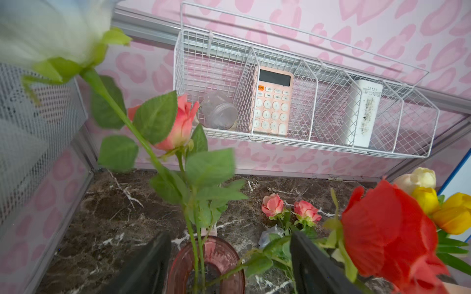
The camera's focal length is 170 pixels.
Q1. Does the extended centerline of the gripper come within 5 cm of the calculator at (x=272, y=100)? Return a boolean.
A1. false

Q2. Which way is the pink rose at (x=272, y=207) from the fingertips, left or right, and how far?
A2. 13 cm right

Q3. How far must you still advance to be level with the pink rose at (x=272, y=207)?
A3. 30 cm

Q4. On which side, left or right, of the fingers is the red rose at (x=390, y=232)?
A4. right

